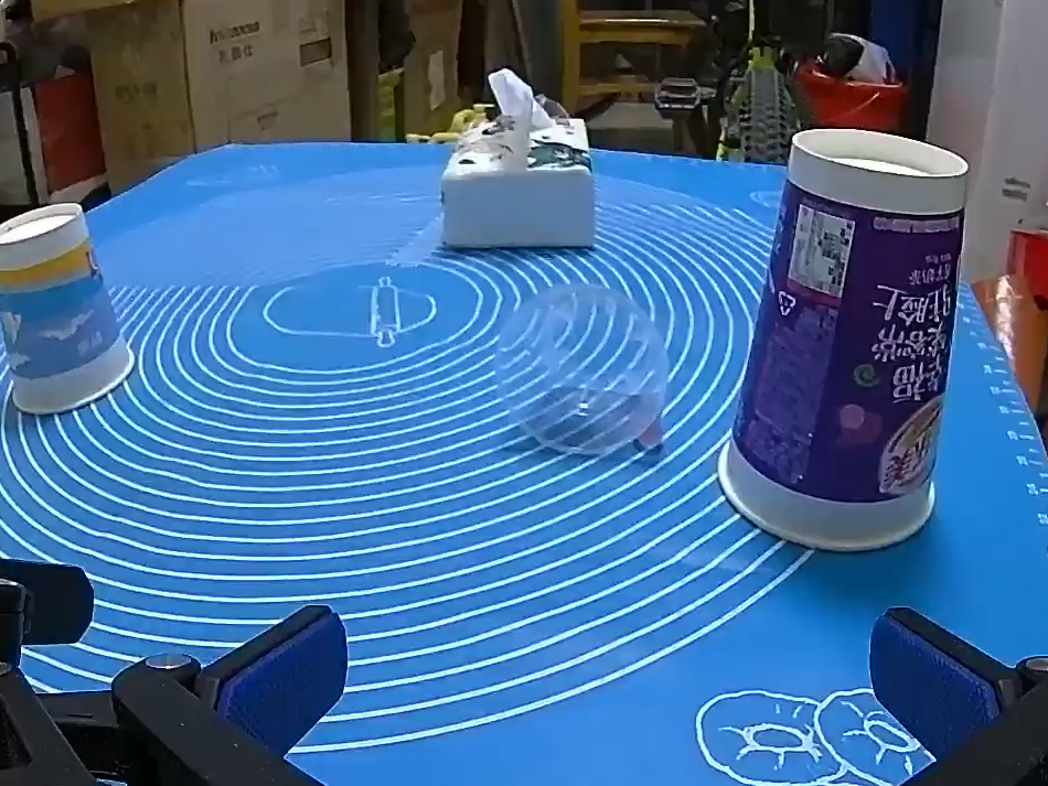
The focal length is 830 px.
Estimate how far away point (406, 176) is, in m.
0.60
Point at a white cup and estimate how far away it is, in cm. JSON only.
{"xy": [68, 354], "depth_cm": 30.7}
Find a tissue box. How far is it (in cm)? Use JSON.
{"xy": [510, 190], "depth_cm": 44.8}
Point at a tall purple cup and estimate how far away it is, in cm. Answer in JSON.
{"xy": [829, 459], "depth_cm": 24.6}
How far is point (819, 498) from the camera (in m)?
0.25
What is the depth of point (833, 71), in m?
2.00
